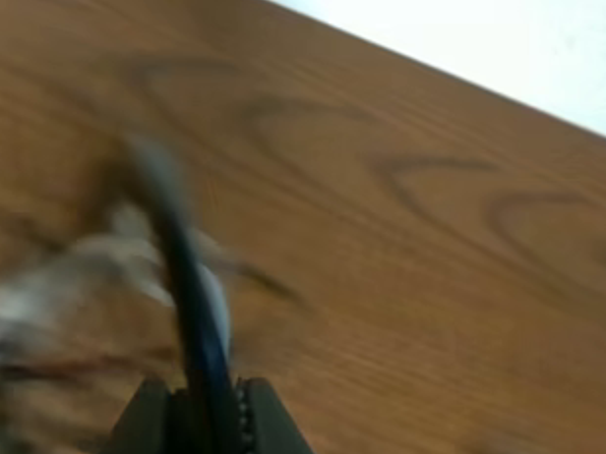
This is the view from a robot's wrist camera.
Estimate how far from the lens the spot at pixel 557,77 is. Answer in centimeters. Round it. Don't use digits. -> Fifty-two centimetres.
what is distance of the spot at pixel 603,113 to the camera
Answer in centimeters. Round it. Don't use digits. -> Fifty-five centimetres.
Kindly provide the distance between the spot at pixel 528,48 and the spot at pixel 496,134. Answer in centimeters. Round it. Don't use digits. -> Seven centimetres.
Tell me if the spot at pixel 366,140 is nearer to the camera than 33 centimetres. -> No.
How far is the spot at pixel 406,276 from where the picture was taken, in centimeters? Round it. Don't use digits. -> Forty-seven centimetres.
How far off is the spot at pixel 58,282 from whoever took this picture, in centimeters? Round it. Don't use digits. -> Thirty-eight centimetres.
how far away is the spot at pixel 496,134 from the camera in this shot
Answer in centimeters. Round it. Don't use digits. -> Fifty-four centimetres.
